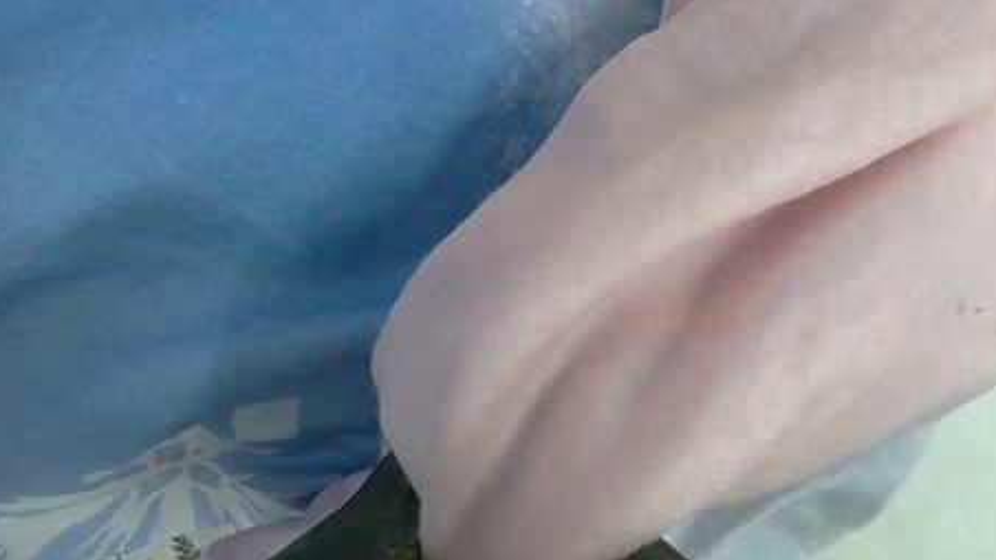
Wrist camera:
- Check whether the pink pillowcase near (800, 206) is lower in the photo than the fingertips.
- No.
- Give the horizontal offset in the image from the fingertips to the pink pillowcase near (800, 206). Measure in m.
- From here, 0.036 m right.
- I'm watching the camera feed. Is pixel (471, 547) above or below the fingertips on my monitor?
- In the 2D image, pixel (471, 547) is below the fingertips.
